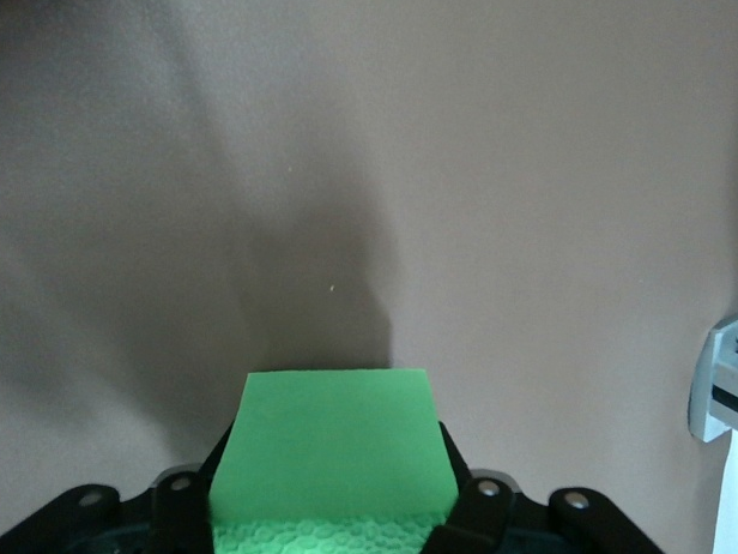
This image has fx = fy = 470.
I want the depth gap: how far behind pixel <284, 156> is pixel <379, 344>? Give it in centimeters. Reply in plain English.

Subtracting the depth of pixel <284, 156> from that of pixel <379, 344> gives 3.4cm.

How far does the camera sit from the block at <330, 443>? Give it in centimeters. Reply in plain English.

The range from the camera to the block at <330, 443> is 12.3cm.

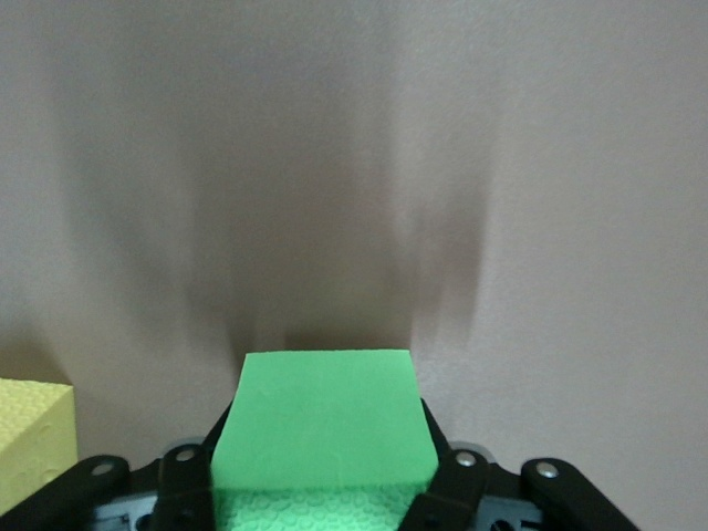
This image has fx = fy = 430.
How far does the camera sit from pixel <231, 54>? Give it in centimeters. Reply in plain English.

The range from the camera to pixel <231, 54> is 13.4cm.

